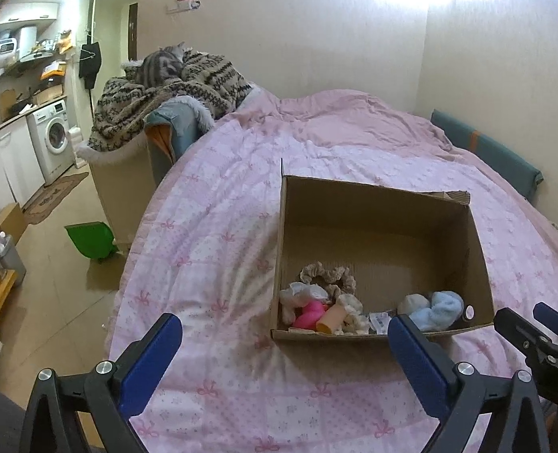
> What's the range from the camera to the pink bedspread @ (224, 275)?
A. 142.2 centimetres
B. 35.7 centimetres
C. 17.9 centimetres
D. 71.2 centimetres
B
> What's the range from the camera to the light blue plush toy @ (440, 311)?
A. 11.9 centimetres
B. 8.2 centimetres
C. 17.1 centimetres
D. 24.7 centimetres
D
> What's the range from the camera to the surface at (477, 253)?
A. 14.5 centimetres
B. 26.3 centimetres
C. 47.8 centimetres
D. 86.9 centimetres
B
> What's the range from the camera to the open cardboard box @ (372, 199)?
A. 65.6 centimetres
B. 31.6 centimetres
B
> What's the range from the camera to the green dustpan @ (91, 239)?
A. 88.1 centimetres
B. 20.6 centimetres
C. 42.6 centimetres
A
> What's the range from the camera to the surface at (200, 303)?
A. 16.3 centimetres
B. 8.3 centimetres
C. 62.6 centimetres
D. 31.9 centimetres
D
